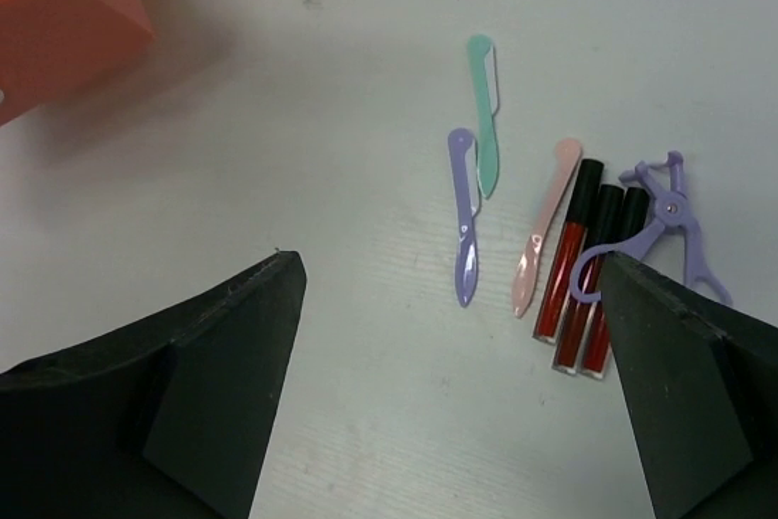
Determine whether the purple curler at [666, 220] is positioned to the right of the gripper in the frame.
yes

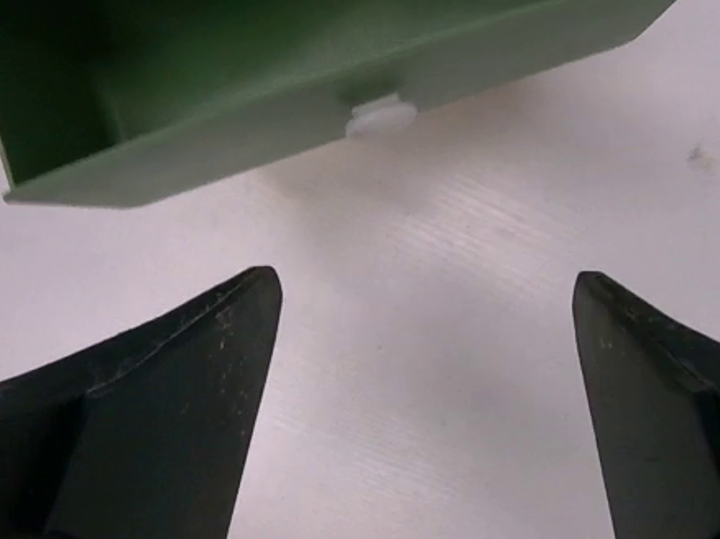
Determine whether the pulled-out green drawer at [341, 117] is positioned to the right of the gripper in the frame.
no

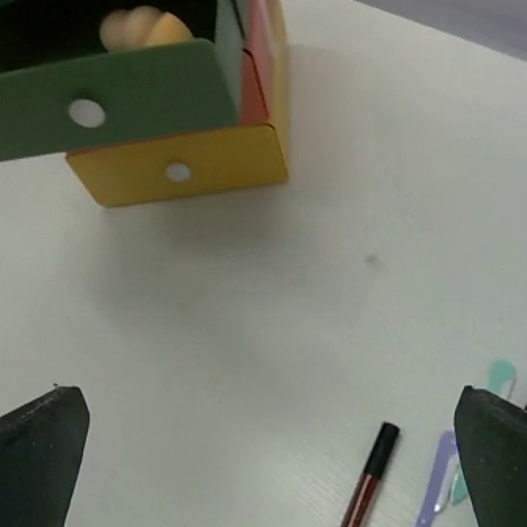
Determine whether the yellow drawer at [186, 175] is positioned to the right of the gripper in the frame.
no

